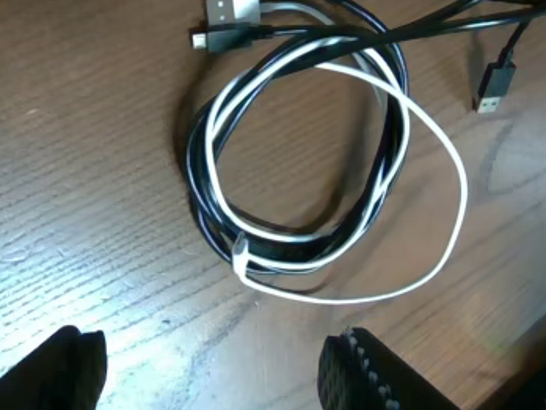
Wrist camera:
Operator: does the tool need to go right to center on the small plug @ <499, 73>
Robot: yes
Operator: Is the small plug @ <499, 73> beyond where the jaws end up after a 8.9 centimetres advance along their pointing direction?
Robot: yes
